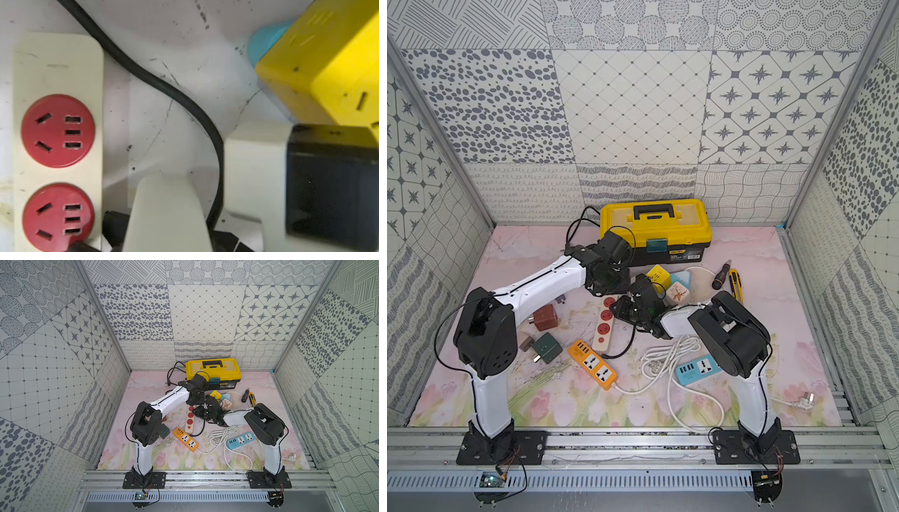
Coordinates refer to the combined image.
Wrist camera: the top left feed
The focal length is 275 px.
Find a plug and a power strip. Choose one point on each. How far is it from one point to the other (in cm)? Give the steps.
Plug: pixel (165, 251), depth ≈ 6.7 cm
Power strip: pixel (59, 62), depth ≈ 14.1 cm
Gap in the image plane ≈ 7.8 cm
Depth gap = 14.1 - 6.7 = 7.4 cm
Total distance = √(gap in the image plane² + depth gap²) = √(7.8² + 7.4²) = 10.8 cm
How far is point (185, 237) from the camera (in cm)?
7.4
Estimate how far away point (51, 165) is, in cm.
14.4
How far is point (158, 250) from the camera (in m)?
0.07
